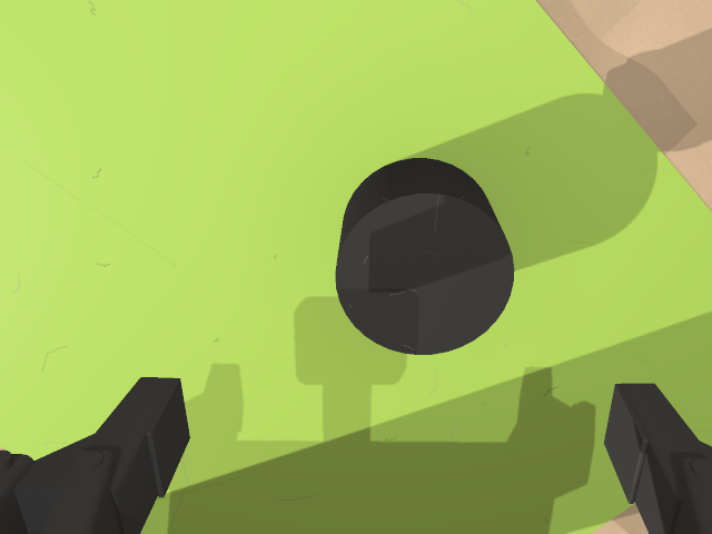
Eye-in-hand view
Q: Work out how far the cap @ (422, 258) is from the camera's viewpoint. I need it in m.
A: ~0.159 m
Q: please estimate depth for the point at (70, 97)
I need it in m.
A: ~0.178 m
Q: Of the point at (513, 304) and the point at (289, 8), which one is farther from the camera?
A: The point at (513, 304)
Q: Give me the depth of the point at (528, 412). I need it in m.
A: ~0.216 m
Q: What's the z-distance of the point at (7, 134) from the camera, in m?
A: ~0.183 m
